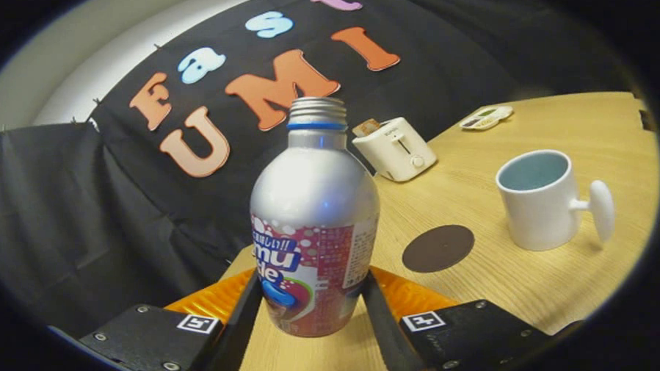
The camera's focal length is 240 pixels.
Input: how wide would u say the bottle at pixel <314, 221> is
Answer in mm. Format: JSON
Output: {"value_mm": 58}
